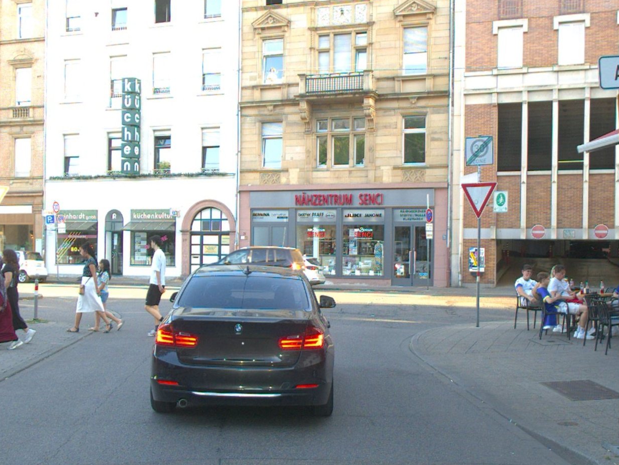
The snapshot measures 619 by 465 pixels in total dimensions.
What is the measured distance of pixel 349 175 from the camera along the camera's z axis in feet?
129

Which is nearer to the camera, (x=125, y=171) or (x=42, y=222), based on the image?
(x=125, y=171)

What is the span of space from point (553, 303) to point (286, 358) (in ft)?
29.3

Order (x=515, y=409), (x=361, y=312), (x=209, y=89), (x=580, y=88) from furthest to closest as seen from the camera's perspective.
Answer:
(x=209, y=89) > (x=580, y=88) > (x=361, y=312) > (x=515, y=409)

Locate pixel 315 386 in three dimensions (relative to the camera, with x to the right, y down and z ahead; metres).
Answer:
(0.05, 1.28, 7.08)

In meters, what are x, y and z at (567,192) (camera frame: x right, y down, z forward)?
(11.42, -1.68, 36.19)

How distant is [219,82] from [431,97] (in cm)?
1326

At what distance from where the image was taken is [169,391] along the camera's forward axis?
7066 millimetres

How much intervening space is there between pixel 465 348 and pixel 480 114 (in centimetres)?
2529

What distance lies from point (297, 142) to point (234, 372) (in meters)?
33.6

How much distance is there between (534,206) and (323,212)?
9.94 metres

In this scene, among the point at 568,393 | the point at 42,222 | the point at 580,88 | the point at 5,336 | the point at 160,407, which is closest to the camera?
the point at 160,407

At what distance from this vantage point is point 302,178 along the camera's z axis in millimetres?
40126

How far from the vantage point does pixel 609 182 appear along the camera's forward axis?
35.6 m

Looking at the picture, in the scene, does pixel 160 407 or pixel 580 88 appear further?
pixel 580 88

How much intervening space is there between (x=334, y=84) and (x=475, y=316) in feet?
67.0

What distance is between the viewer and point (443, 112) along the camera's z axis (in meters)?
37.9

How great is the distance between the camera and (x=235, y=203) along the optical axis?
135 ft

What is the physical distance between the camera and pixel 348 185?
39.1 metres

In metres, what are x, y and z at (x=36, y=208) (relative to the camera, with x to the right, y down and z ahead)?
(-15.24, -1.27, 45.17)

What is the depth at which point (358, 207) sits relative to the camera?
3908 cm

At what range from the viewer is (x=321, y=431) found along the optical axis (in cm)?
717

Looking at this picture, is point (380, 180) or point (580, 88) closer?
point (580, 88)
